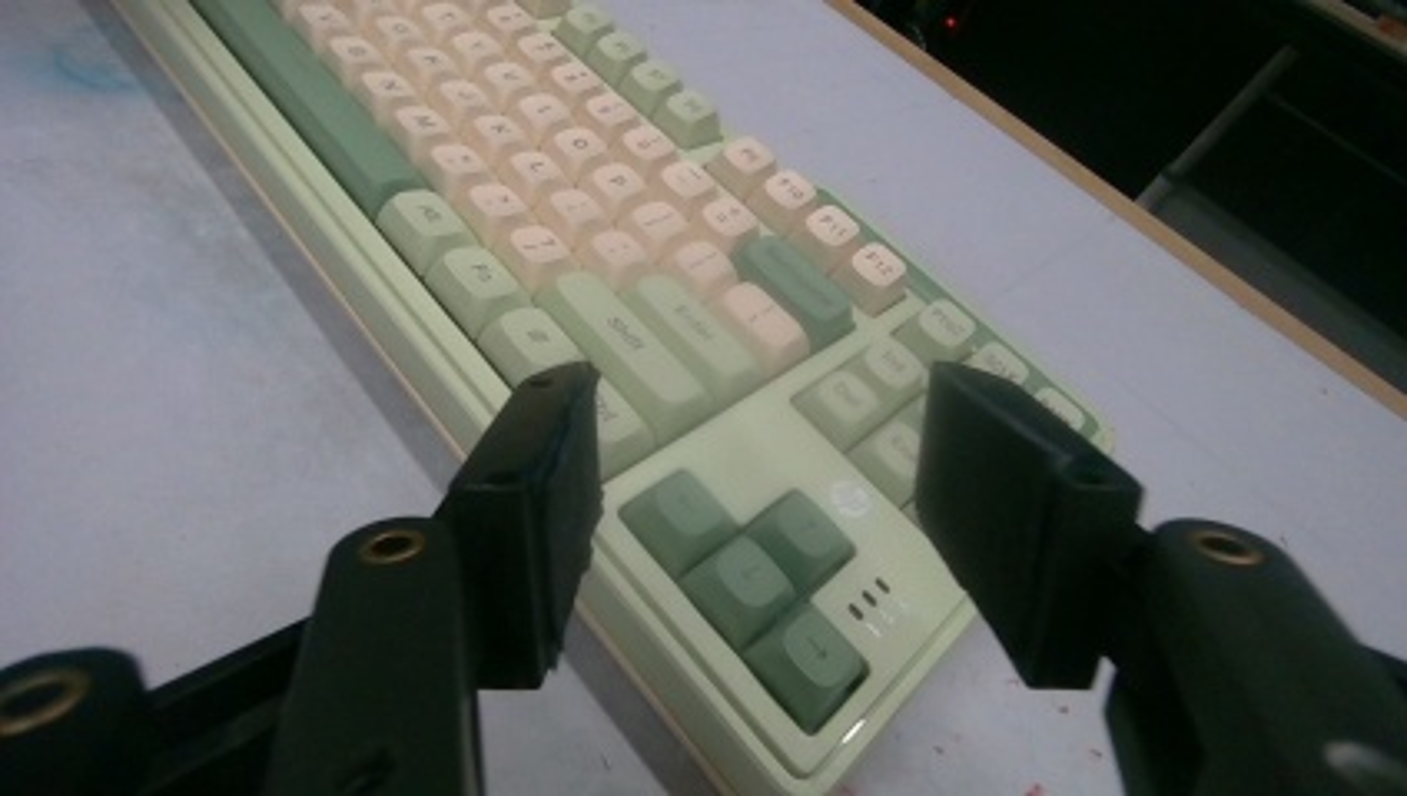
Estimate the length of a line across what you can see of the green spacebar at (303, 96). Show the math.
Actual size ≈ 1.8 cm
Edge pixels: (282, 114), (331, 74)
Apparent size = sqrt((331 - 282)^2 + (114 - 74)^2) = 63 px
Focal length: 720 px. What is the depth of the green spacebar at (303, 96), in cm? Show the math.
Depth = focal length * actual size / apparent size = 720 * 1.8 / 63 = 20.6 cm
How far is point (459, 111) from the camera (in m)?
0.21
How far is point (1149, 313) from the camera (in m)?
0.34
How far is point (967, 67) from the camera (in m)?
1.78
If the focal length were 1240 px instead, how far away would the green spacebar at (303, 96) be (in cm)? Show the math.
Depth = focal length * actual size / apparent size = 1240 * 1.8 / 63 = 35.4 cm
